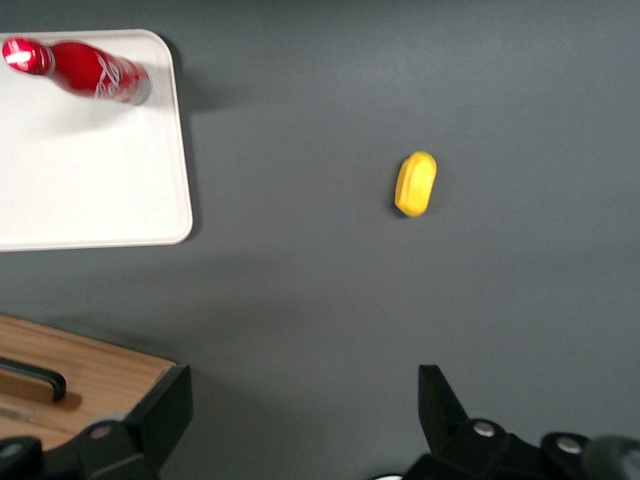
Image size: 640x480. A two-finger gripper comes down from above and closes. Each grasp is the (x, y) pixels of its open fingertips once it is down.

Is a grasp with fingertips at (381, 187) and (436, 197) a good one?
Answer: Yes

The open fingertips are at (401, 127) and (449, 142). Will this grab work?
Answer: No

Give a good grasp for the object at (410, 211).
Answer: [[382, 176], [440, 188]]

